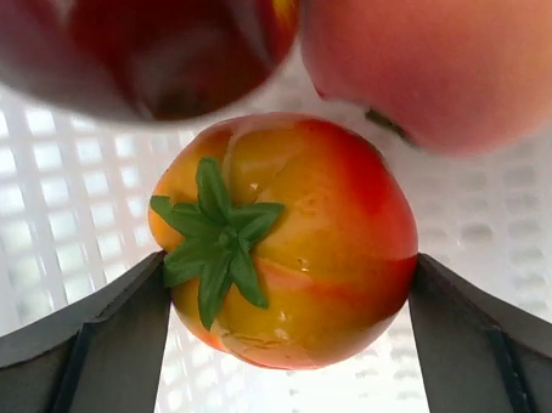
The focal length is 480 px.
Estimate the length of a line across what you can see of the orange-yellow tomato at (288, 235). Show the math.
Real size ≈ 6.6 cm
Edge pixels: (267, 114), (312, 367)
Size in pixels = √((312 − 267)² + (367 − 114)²) = 257 px
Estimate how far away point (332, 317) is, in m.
0.113
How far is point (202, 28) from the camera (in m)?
0.084
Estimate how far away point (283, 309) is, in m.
0.111
